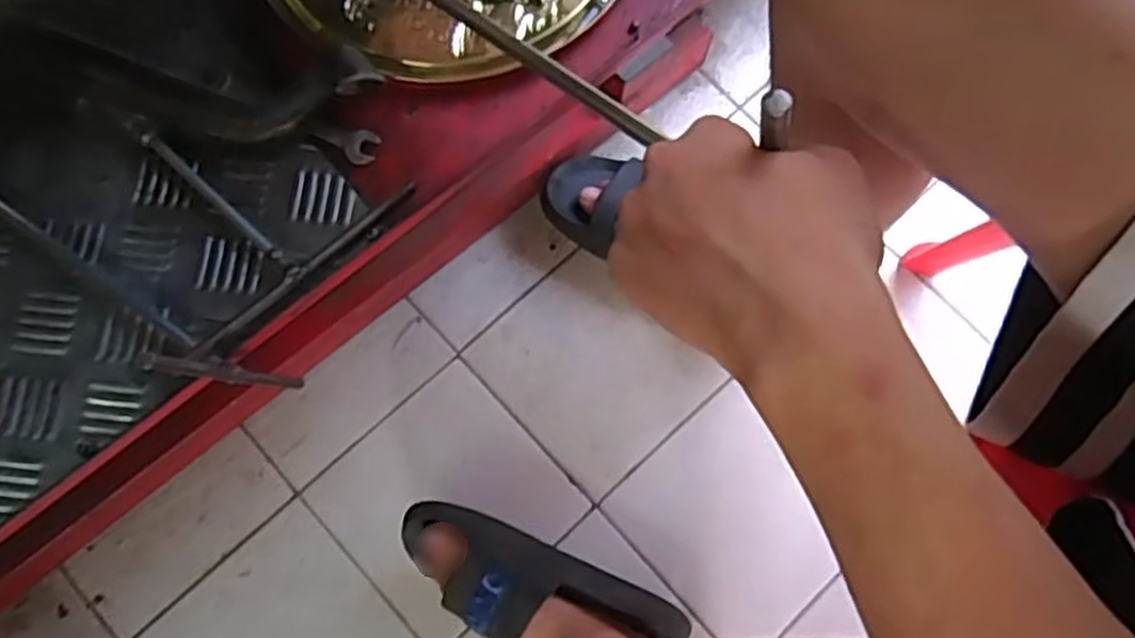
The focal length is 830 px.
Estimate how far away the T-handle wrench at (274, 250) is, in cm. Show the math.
Edges: (189, 357), (413, 185)
Real size parallel to the image plane ≈ 17.0 cm
Size in the image = √((413 − 189)² + (357 − 185)²) = 282 px
Depth = focal length × real size / size in the image = 830 × 17.0 / 282 = 50.0 cm
